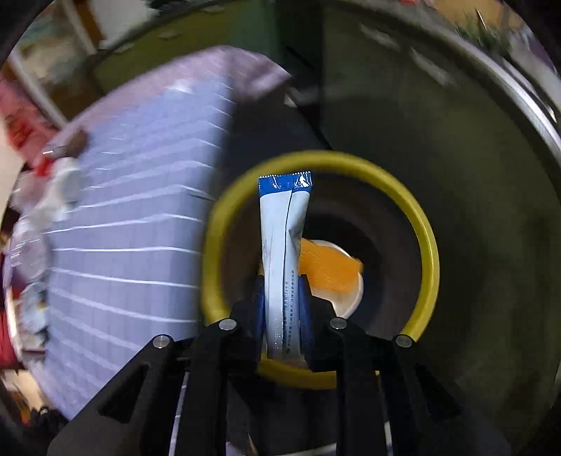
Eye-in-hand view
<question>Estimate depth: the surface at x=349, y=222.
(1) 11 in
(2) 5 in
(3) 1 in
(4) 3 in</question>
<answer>1</answer>
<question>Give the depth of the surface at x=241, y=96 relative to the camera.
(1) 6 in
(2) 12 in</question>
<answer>2</answer>
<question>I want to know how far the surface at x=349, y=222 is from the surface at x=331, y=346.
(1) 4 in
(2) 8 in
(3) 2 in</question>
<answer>2</answer>
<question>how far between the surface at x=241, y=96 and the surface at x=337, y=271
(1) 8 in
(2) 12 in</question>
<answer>2</answer>
